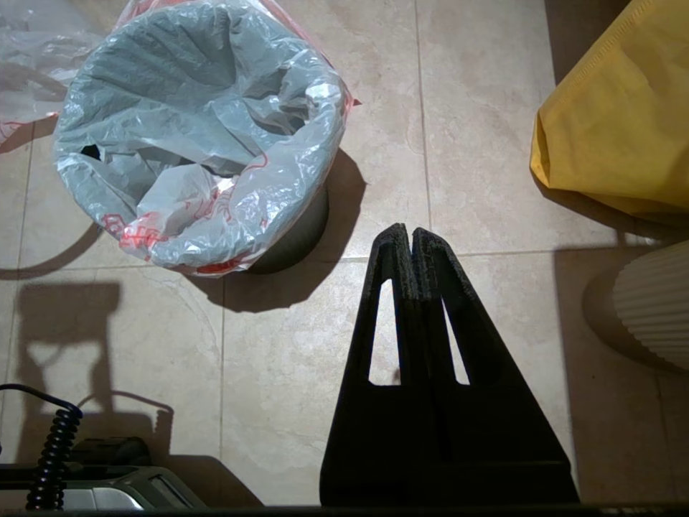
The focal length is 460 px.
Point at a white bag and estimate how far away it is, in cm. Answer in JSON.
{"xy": [200, 143], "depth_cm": 54.9}
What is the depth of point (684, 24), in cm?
41.8
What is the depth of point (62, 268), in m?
0.674
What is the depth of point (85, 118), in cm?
44.9
